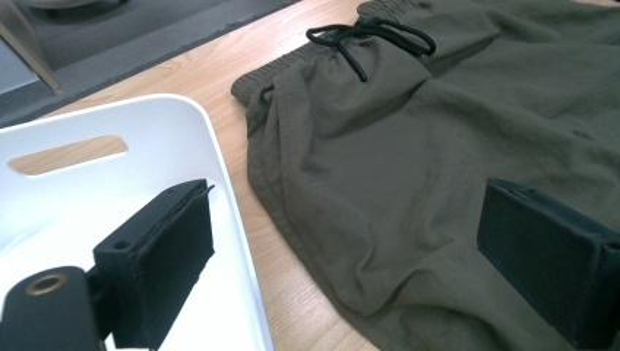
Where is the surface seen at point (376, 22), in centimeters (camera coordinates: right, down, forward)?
(7.0, -16.3, 33.8)

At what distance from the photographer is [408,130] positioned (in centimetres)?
29.4

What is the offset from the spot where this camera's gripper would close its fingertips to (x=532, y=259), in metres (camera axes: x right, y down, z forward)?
(0.044, 0.013, -0.038)

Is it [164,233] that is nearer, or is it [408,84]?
[164,233]

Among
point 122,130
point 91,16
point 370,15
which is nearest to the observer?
point 122,130

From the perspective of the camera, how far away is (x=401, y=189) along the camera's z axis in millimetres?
266

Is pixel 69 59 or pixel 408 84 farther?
pixel 69 59

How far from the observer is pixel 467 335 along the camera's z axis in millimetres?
191

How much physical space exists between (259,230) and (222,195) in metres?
0.04

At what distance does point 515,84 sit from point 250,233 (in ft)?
0.93

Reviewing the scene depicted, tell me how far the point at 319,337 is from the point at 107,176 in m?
0.19

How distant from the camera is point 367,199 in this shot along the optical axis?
26.1 centimetres

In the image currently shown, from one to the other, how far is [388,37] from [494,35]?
4.59 inches

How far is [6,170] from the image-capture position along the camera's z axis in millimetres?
205

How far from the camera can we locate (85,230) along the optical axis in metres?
0.25

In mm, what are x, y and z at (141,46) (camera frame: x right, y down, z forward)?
(-745, -568, 1384)

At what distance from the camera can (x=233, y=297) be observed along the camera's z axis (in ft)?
0.73

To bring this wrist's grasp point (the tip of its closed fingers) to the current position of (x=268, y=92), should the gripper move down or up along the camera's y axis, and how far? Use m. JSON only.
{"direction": "up", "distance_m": 0.081}

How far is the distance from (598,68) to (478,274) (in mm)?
247

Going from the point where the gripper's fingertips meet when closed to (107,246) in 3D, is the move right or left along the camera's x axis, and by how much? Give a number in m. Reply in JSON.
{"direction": "left", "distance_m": 0.050}

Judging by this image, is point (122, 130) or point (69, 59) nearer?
point (122, 130)

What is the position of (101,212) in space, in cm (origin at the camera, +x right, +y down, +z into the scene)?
(-17.5, 3.1, 26.3)

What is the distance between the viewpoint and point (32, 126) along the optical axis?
186mm

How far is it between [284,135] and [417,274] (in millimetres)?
140

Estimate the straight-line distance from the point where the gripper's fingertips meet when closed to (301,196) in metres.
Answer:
0.12

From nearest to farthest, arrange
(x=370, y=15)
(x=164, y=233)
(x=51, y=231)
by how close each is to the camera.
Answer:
1. (x=164, y=233)
2. (x=51, y=231)
3. (x=370, y=15)

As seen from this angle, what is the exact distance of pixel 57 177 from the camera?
223 millimetres
